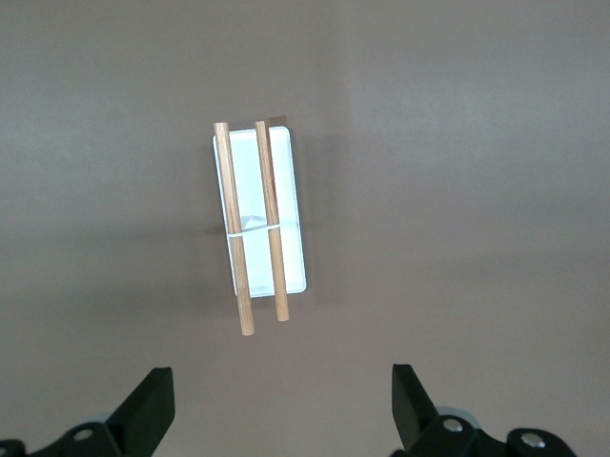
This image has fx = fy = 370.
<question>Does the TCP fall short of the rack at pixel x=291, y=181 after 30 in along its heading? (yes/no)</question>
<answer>no</answer>
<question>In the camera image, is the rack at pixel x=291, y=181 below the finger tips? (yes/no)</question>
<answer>no</answer>
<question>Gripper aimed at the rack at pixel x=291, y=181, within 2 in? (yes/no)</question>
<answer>no</answer>
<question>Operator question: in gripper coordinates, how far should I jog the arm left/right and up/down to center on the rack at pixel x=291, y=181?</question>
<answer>left: 0.5 in; up: 4.0 in</answer>
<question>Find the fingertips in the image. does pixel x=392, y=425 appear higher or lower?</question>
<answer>lower</answer>
